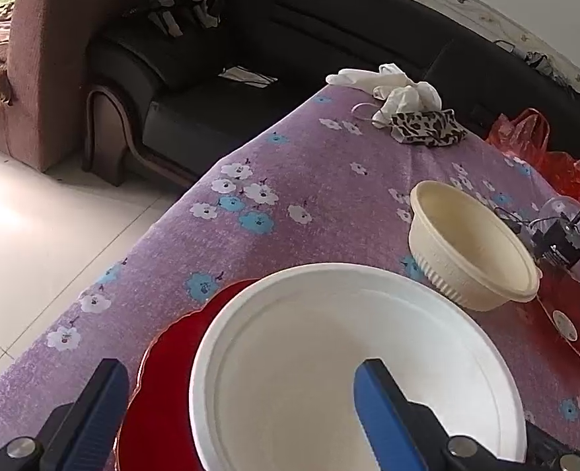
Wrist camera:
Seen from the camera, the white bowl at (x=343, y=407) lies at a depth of 0.184 meters.
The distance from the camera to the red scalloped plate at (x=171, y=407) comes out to 0.155 meters.
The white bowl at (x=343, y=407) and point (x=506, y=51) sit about 1.637 meters from each other.
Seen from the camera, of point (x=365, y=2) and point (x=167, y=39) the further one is point (x=365, y=2).
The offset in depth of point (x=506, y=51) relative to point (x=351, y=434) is 1.150 meters.
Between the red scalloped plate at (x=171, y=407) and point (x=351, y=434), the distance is 0.086 meters.
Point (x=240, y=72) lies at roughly 1.377 meters from the camera.
